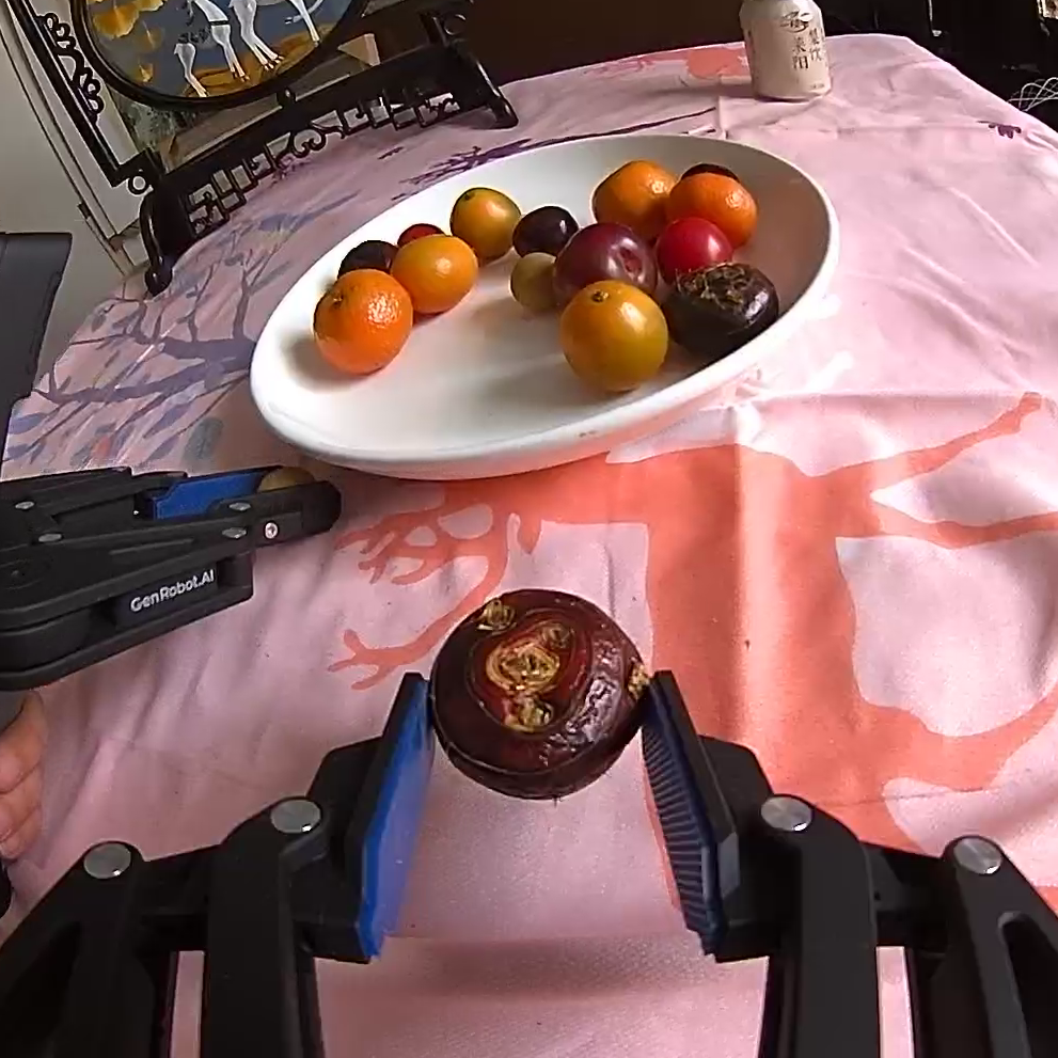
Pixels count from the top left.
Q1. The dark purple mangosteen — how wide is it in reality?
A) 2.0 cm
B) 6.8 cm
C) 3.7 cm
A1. C

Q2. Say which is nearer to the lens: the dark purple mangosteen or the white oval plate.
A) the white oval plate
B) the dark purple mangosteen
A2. B

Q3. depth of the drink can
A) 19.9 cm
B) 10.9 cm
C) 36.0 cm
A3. C

